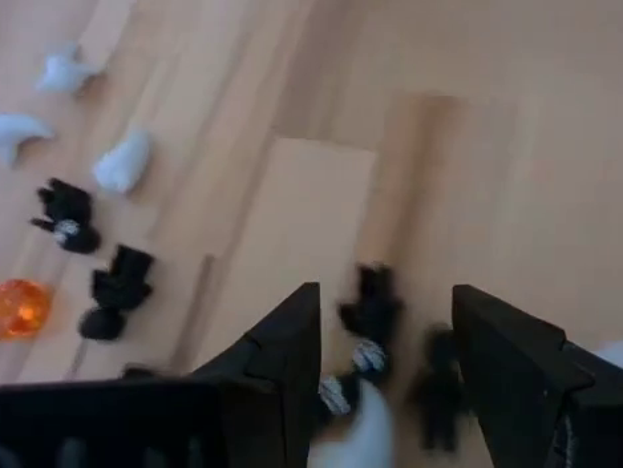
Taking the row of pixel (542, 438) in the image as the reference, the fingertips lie above it.
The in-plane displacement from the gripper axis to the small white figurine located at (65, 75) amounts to 5.6 in to the left and 2.2 in up.
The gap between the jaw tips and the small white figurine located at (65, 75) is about 7.3 in.
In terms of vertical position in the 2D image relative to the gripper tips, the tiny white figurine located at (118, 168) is further up.
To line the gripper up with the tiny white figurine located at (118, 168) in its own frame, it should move 4.1 in to the left and 0.9 in up.
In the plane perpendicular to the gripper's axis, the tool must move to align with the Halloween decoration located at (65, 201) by 5.0 in to the left and 0.4 in up.
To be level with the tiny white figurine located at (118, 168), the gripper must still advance 2.6 in.
